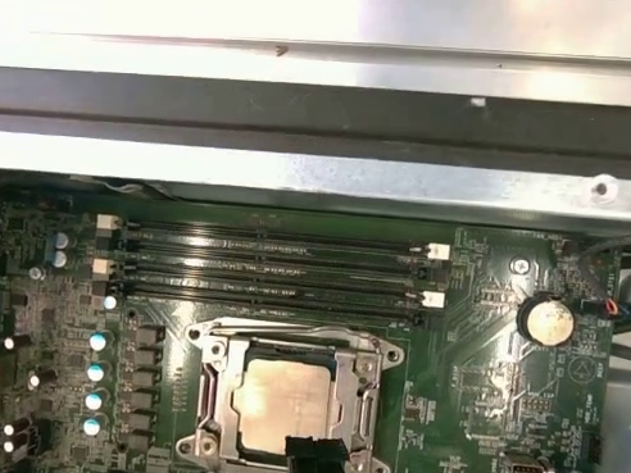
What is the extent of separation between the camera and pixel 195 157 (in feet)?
0.30

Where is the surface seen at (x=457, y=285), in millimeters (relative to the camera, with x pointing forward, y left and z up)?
(238, -65, -23)

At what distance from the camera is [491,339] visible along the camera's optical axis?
0.24 meters

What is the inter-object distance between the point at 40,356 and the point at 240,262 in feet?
0.37

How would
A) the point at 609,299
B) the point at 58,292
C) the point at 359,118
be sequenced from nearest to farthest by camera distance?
the point at 359,118
the point at 609,299
the point at 58,292

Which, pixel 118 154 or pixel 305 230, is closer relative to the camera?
pixel 118 154

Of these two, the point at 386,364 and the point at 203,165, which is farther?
the point at 386,364

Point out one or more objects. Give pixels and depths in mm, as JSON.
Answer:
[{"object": "motherboard", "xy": [477, 374], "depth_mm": 236}, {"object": "cpu", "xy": [282, 404], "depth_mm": 230}]

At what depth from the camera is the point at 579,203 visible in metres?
0.09

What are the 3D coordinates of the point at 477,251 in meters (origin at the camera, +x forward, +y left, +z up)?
(0.238, -0.074, -0.007)

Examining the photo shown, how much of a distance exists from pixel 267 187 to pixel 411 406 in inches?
7.04

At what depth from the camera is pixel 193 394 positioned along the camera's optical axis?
24.0 cm

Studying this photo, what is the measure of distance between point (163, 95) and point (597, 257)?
0.21 metres

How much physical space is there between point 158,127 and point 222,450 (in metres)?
0.19

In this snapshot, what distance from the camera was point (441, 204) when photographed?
91 millimetres

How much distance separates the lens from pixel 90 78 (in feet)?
0.30

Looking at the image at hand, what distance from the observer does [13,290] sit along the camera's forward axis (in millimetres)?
245

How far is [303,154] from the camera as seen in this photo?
9.1cm
